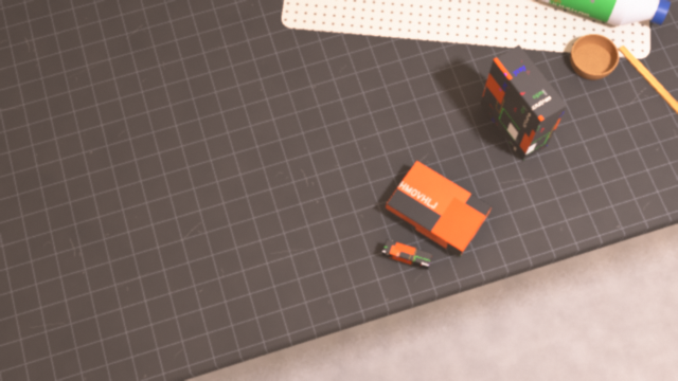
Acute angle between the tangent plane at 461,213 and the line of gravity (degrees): 90 deg
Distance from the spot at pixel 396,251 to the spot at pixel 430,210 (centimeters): 6cm
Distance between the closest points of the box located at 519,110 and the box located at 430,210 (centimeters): 8cm
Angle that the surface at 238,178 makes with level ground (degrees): 0 deg
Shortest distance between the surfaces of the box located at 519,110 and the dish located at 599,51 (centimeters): 9cm
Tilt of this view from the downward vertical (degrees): 20 deg
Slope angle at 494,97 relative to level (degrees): 90 deg
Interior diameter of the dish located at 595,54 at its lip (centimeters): 5cm
